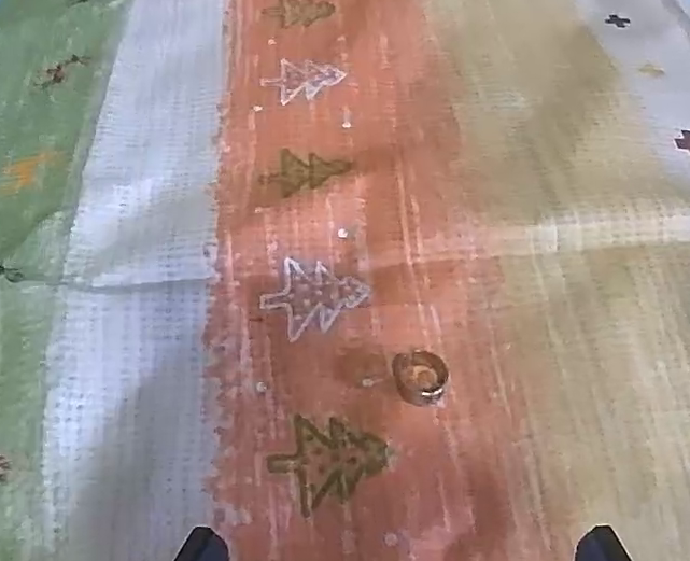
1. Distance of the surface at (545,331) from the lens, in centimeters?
roughly 24.4 centimeters
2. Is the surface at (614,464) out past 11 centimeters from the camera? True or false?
true
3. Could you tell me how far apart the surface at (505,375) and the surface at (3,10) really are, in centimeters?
roughly 42.8 centimeters
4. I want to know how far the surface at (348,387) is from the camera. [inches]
roughly 9.3 inches
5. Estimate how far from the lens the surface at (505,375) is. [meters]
roughly 0.235 meters
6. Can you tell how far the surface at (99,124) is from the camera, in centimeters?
roughly 32.0 centimeters
